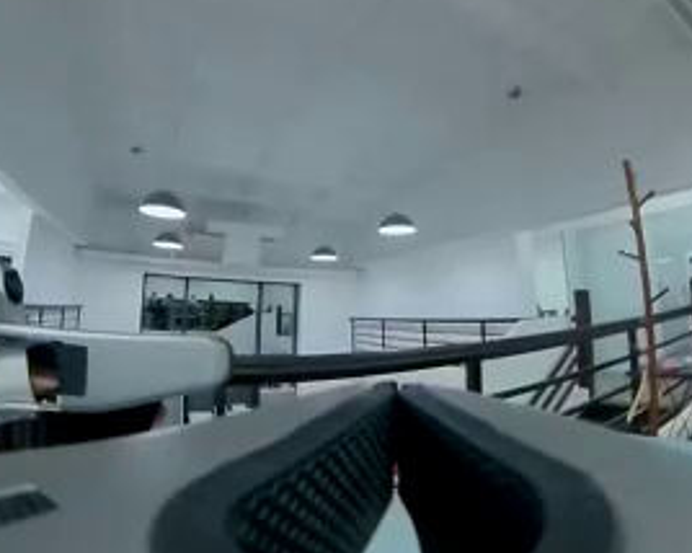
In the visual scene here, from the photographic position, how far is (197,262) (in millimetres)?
6557

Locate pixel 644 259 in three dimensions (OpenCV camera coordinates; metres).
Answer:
(1.151, -0.017, 1.262)

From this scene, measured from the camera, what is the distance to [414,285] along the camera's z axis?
6366 millimetres

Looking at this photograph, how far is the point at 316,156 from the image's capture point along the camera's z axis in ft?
17.525

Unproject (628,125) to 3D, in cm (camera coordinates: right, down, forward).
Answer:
(297.4, -148.9, 321.2)

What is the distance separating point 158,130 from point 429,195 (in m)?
4.091

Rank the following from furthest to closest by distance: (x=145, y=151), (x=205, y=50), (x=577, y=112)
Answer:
(x=145, y=151) → (x=577, y=112) → (x=205, y=50)

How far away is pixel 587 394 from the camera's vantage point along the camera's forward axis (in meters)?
3.835

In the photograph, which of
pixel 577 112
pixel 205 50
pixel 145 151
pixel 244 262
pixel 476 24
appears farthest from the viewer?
pixel 244 262

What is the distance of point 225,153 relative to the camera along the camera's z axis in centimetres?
519.2

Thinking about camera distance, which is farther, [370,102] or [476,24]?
[370,102]

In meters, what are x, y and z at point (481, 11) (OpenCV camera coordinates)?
(1.110, -2.202, 2.627)

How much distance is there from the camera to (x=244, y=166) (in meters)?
5.573

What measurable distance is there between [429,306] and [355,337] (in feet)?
4.302

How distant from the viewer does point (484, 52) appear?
3.148 metres

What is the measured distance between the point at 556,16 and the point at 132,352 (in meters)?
3.779

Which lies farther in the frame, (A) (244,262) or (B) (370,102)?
(A) (244,262)

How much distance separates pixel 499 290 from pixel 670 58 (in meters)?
3.629

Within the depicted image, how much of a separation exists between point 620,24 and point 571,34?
0.479 metres

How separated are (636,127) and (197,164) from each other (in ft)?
18.623

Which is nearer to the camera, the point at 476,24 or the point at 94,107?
the point at 476,24

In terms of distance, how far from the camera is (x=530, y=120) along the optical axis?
14.122 feet

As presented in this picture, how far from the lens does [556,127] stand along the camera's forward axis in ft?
13.087
